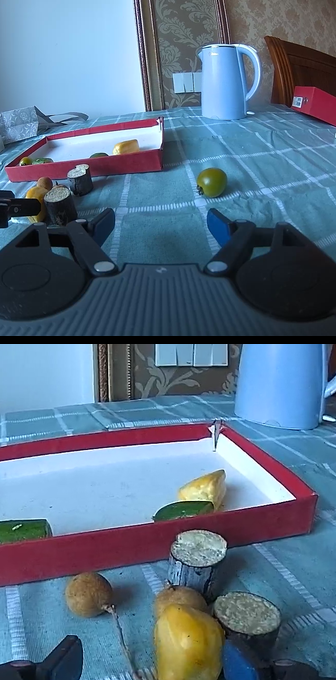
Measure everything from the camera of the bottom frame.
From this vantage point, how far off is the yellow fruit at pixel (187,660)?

0.152m

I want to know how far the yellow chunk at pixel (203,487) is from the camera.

0.313m

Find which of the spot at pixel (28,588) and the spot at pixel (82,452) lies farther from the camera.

the spot at pixel (82,452)

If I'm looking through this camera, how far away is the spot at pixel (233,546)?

0.281m

